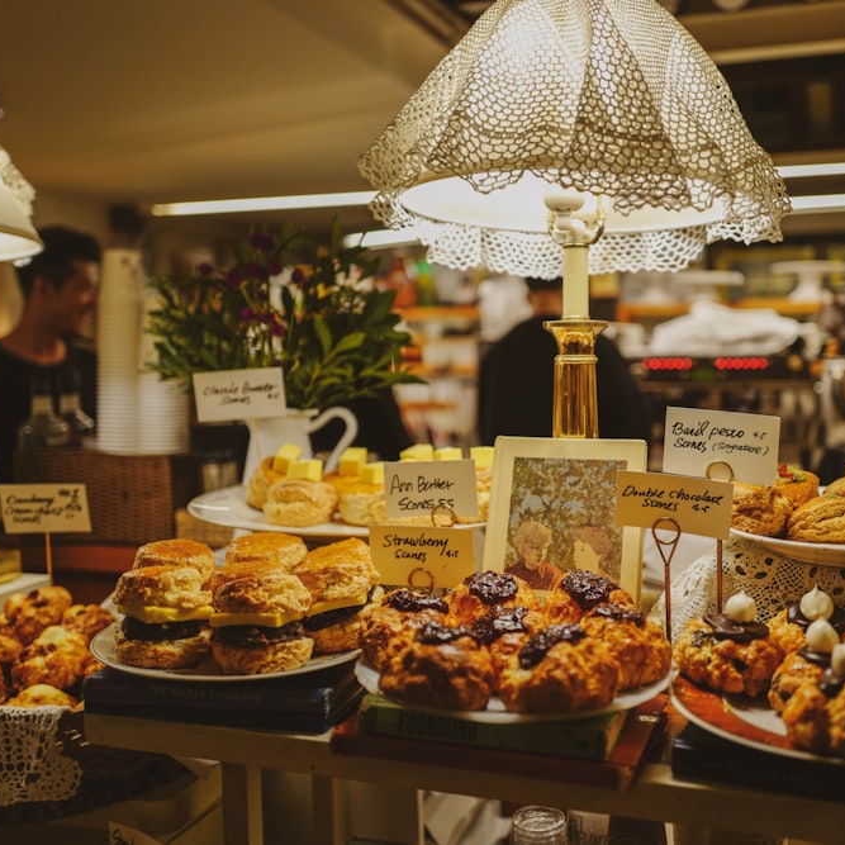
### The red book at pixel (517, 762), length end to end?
0.236 m

